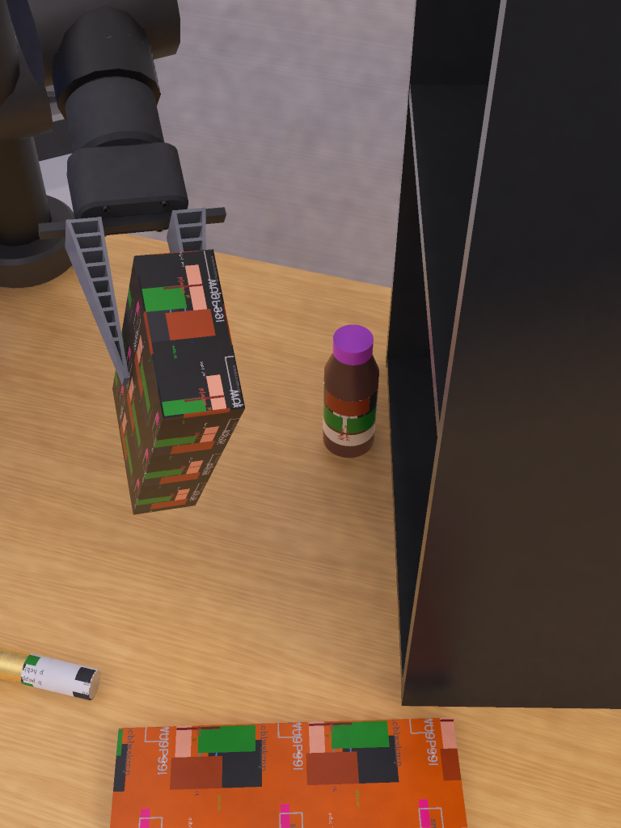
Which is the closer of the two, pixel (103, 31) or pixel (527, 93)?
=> pixel (527, 93)
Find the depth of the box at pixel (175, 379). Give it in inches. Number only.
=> 19.8
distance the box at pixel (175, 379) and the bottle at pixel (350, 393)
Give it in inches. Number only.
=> 12.7
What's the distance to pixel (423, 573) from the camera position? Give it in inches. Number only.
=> 23.8
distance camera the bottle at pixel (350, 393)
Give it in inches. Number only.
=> 32.0
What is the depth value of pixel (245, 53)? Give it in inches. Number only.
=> 48.9
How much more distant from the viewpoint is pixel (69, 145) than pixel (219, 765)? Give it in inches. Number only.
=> 70.2
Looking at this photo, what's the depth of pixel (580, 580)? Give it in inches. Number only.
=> 24.0
